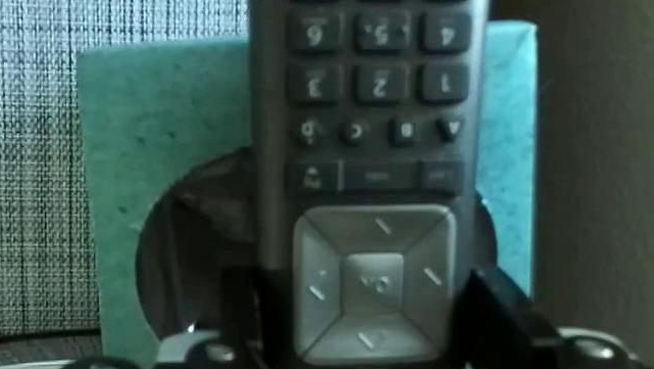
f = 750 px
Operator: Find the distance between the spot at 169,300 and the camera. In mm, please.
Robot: That's 185mm.
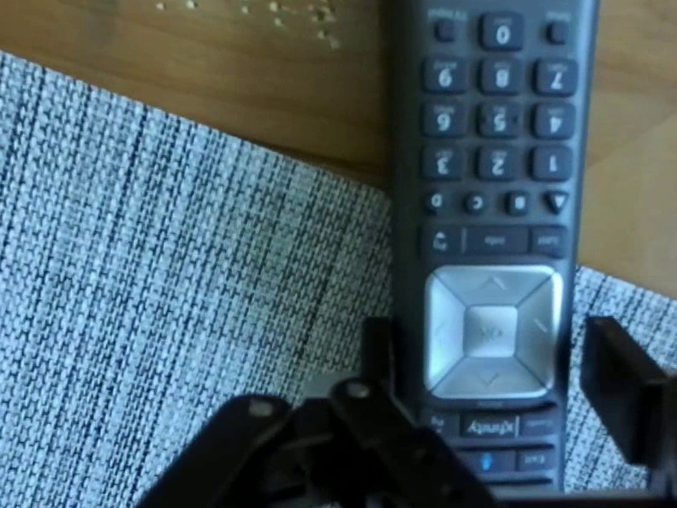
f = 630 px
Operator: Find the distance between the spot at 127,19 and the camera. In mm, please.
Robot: That's 165mm.
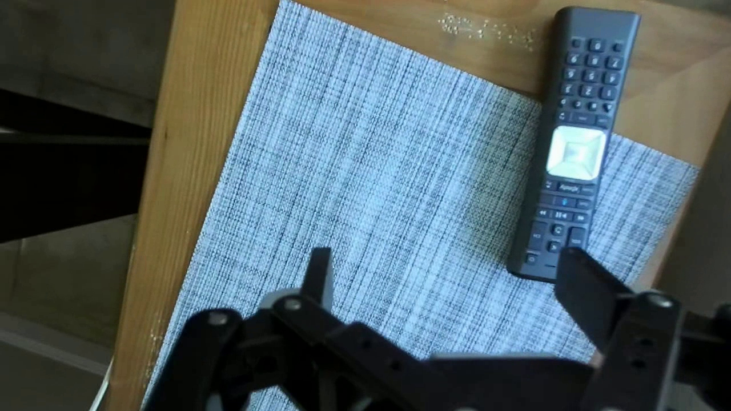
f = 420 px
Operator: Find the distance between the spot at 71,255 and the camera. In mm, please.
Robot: That's 1329mm.
